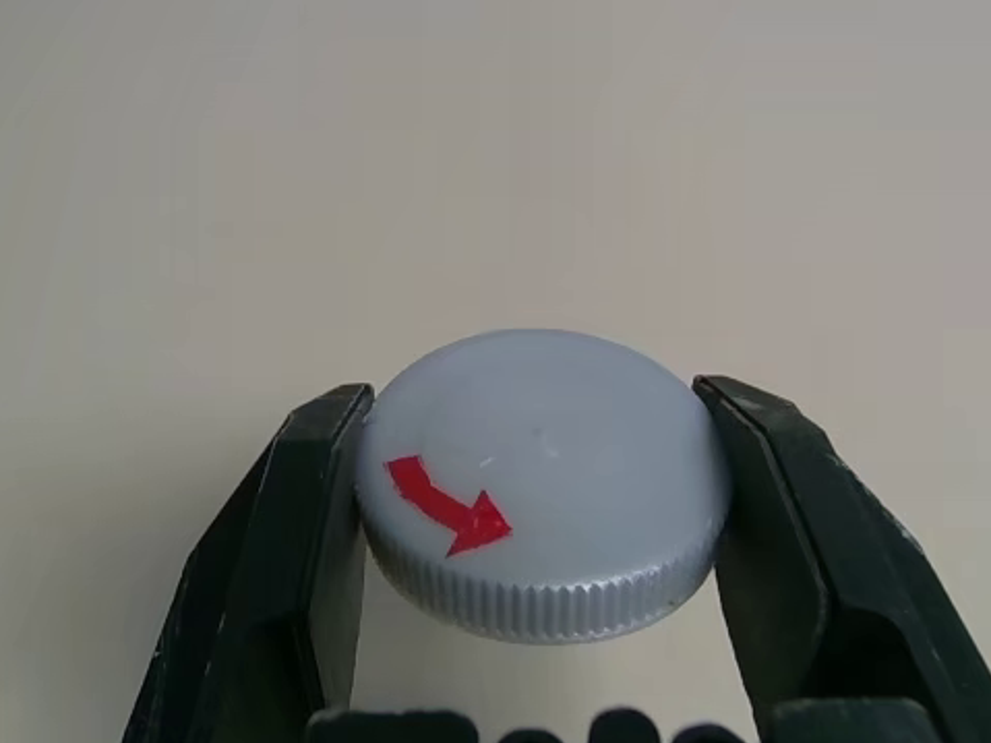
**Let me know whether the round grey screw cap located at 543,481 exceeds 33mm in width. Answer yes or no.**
Yes.

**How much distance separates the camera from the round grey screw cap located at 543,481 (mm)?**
101mm.

